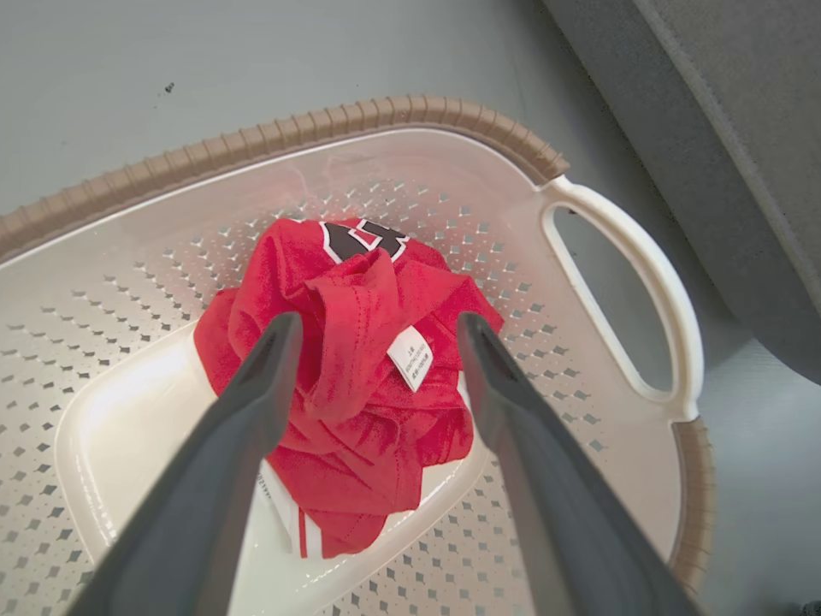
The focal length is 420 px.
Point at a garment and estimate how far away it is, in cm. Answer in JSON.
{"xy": [351, 270], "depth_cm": 18.6}
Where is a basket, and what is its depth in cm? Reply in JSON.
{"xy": [20, 345], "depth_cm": 16.7}
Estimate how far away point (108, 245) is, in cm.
15.1
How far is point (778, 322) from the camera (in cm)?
29.5
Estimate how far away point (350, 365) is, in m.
0.154
